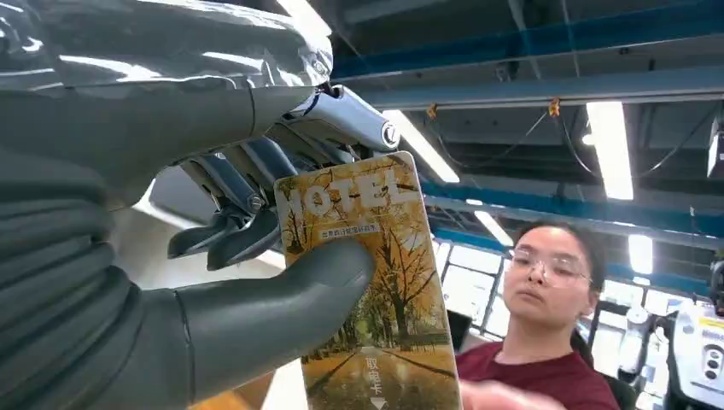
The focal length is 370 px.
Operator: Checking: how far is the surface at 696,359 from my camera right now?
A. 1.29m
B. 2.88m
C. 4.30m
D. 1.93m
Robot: A
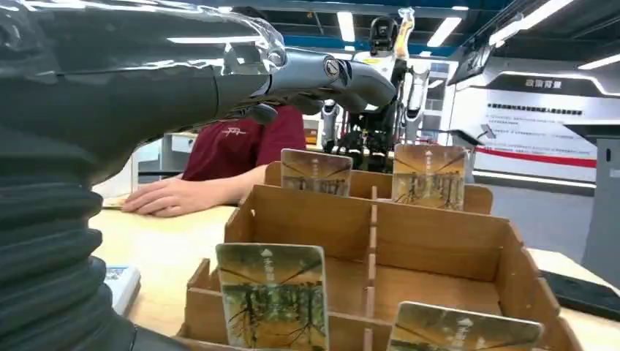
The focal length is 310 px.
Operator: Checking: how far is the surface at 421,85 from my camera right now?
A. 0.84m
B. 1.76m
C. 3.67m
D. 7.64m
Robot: B
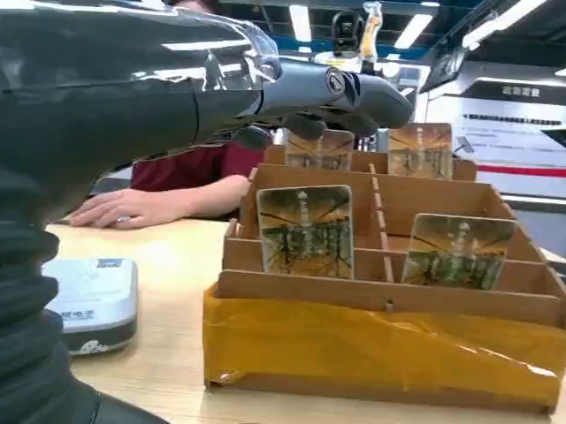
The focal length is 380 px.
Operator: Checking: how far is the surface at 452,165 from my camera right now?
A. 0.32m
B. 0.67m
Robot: A
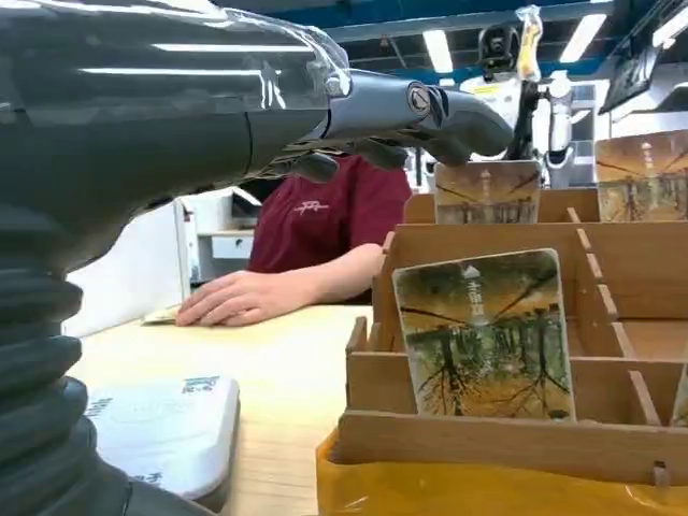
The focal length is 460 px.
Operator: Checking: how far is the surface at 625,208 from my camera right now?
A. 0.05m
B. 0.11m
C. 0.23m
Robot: C
